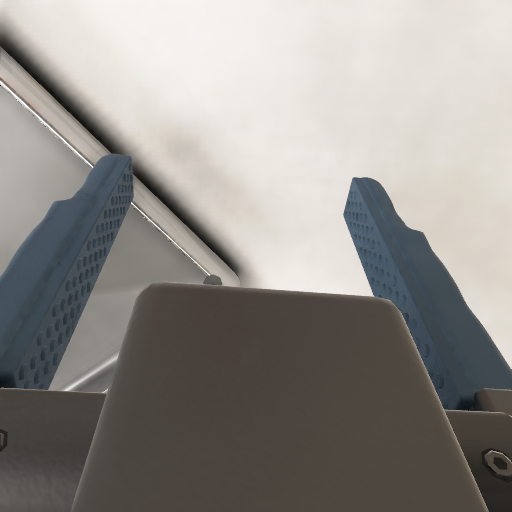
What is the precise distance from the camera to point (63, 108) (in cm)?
17.7

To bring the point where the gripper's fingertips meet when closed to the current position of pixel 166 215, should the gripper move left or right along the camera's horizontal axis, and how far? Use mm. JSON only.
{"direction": "left", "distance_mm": 35}

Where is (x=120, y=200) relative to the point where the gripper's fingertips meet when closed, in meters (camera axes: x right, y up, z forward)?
(-0.039, -0.008, -0.023)

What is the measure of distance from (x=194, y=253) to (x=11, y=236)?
9.1cm

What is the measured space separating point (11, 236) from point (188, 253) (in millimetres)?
90

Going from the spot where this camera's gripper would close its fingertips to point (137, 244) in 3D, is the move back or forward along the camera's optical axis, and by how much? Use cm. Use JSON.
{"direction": "forward", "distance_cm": 5.0}

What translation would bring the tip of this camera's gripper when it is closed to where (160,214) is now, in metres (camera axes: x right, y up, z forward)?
(-0.037, -0.008, 0.028)

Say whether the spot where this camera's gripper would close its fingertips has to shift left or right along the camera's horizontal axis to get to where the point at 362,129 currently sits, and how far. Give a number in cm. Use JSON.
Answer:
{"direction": "right", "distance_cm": 5.1}

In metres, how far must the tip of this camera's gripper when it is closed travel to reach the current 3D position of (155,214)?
0.046

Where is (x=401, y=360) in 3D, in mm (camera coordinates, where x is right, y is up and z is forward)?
(15, -10, 44)

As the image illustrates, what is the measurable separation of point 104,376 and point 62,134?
0.153 metres

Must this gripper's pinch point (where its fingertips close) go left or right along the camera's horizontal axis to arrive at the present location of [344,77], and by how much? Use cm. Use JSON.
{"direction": "right", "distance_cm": 4.1}

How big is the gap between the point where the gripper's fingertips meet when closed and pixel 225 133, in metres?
0.036

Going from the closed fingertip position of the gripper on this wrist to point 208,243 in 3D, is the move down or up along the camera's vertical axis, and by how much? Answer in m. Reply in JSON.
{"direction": "down", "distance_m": 0.020}

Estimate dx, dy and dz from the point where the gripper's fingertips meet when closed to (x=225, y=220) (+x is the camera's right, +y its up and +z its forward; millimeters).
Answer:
(-10, -9, 47)

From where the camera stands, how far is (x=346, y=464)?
3.4 centimetres

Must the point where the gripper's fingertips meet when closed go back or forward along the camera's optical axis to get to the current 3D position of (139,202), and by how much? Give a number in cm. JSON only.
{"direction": "forward", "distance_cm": 1.9}

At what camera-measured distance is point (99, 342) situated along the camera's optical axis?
10.03 inches

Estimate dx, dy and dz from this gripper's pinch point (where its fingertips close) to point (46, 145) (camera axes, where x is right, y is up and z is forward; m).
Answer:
(-0.084, 0.021, 0.021)

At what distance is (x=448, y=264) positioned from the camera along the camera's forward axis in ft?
0.760
